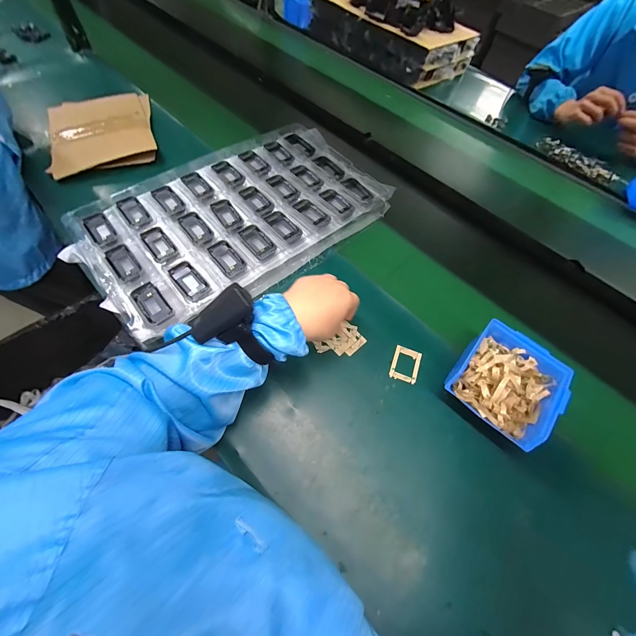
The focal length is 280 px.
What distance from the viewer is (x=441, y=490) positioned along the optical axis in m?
0.371

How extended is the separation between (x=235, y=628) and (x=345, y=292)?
1.037 feet

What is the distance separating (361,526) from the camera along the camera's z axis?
33.9 cm

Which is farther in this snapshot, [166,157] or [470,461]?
[166,157]

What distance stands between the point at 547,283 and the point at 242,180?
684mm

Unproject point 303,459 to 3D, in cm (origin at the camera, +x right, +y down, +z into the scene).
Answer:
(-1.9, 18.4, 37.1)

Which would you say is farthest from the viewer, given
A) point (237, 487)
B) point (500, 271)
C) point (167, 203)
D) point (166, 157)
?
point (500, 271)

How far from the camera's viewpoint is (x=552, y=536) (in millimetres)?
348

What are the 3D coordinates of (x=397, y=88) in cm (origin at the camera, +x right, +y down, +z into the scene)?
(25.3, -73.2, 90.8)

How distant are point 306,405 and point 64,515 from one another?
271 millimetres

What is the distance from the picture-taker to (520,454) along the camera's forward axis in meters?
0.390

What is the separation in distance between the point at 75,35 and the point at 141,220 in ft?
2.255

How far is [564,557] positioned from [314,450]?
31.3 cm

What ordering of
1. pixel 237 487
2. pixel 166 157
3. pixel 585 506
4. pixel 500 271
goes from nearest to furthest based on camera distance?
pixel 237 487
pixel 585 506
pixel 166 157
pixel 500 271

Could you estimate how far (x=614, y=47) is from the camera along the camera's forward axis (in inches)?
30.67

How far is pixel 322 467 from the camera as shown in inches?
14.48

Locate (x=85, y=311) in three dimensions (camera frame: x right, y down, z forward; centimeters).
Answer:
(-51.2, -1.3, 62.7)

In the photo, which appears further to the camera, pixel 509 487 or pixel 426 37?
pixel 426 37

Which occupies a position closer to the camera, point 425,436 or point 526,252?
point 425,436

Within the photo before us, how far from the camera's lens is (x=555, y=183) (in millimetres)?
767

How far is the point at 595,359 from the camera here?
1.784 feet

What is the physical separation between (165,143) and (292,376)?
0.588 m

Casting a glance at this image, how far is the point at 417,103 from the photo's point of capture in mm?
914
